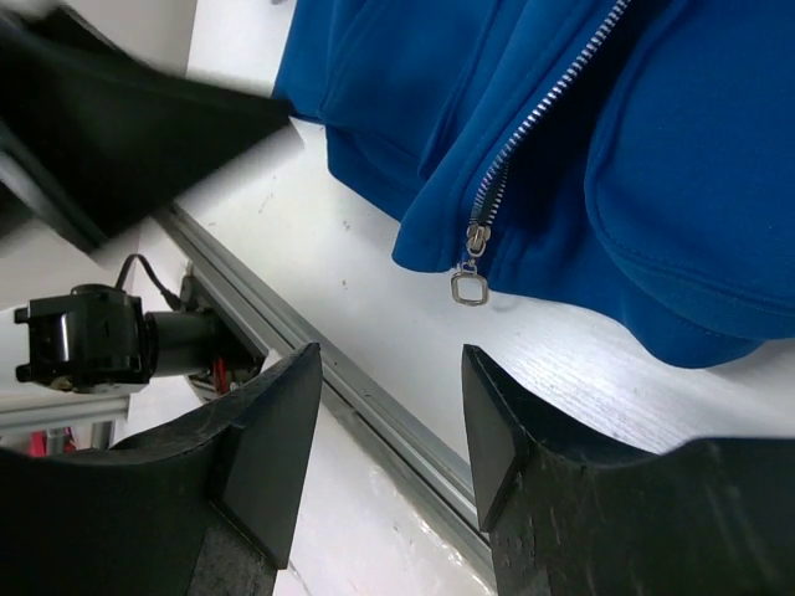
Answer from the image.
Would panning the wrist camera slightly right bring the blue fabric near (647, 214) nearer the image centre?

yes

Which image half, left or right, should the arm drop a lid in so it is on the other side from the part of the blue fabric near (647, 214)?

left

